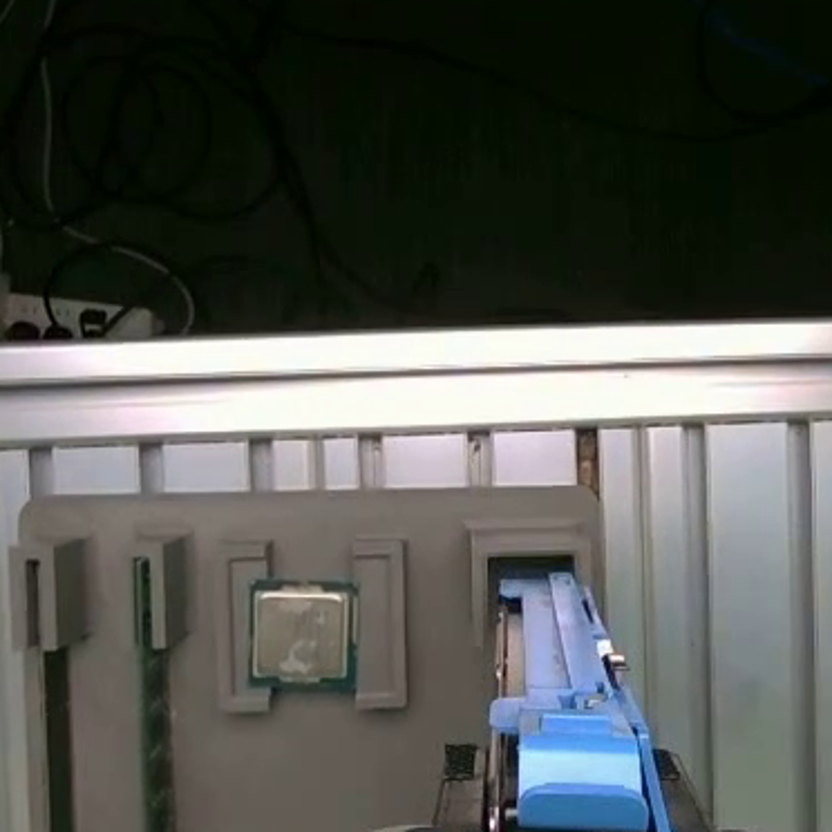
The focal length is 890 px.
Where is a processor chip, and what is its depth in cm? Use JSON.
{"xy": [300, 627], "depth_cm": 30.5}
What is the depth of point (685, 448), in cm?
33.2
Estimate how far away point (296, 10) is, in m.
1.134
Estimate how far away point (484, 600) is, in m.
0.293
